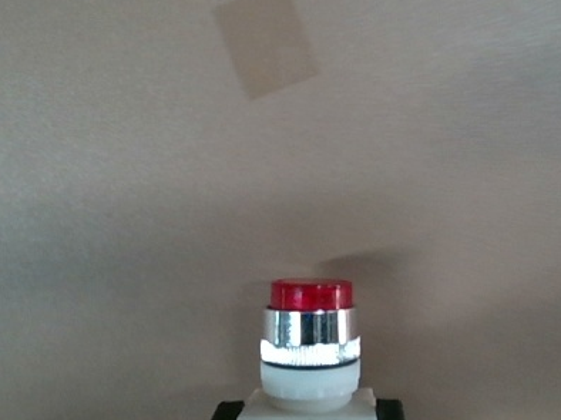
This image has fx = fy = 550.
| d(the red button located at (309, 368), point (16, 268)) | 4.0 in |
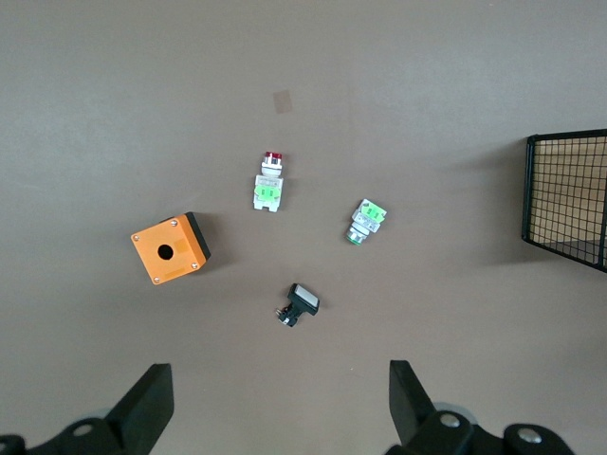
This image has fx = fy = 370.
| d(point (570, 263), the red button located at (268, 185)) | 18.9 in |
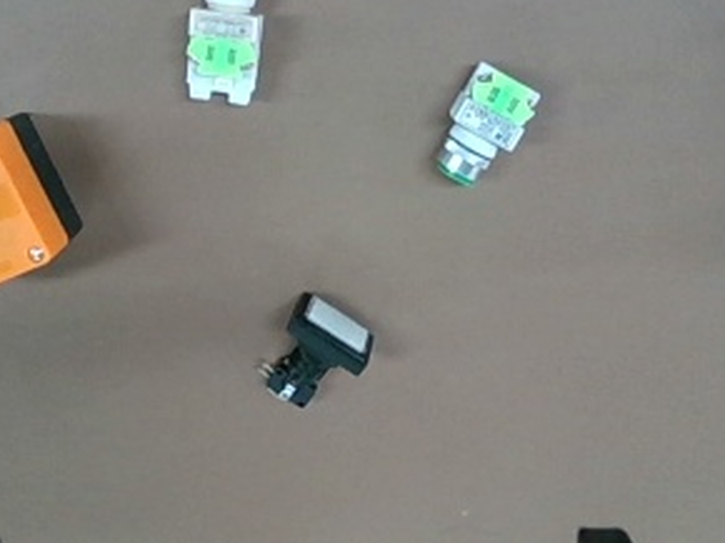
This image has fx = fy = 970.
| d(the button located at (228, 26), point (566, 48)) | 7.3 in |
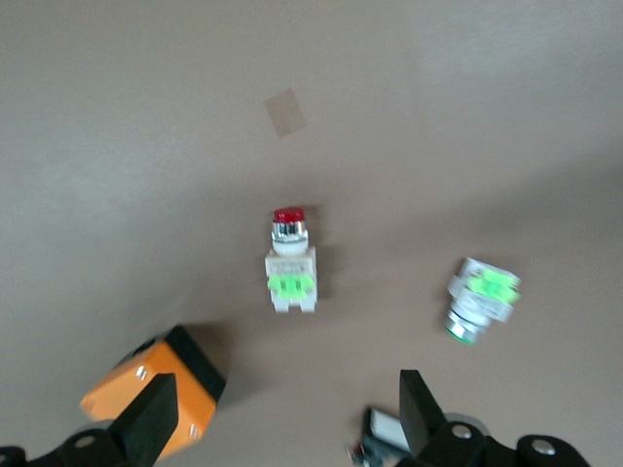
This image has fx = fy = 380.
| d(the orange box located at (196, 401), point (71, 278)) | 6.3 in |
